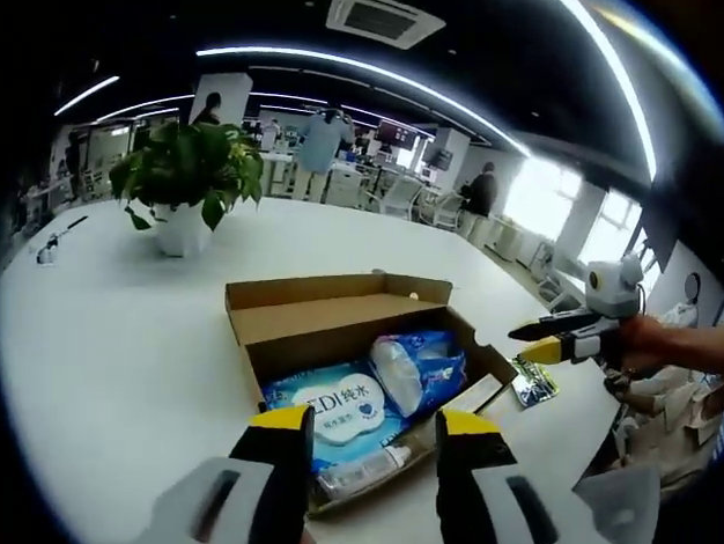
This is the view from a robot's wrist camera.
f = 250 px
Which one is closer to the lens, point <286, 116> or point <296, 154>, in this image? point <296, 154>
Which one is closer to the lens, point <485, 115> or point <233, 386>, in this image? point <233, 386>
Which one is closer to the lens, point <560, 274> or point <272, 274>, in this image? point <272, 274>
Tell me how far it is between point <560, 274> and point <296, 154>. 9.8 ft
What depth would a depth sensor at the camera report for point <406, 394>? 0.8 ft
Give an estimate of the distance between point <233, 386> and point <485, 115>. 16.4 ft
Calculate the distance from point <406, 394> to point <286, 116>. 21.9 ft
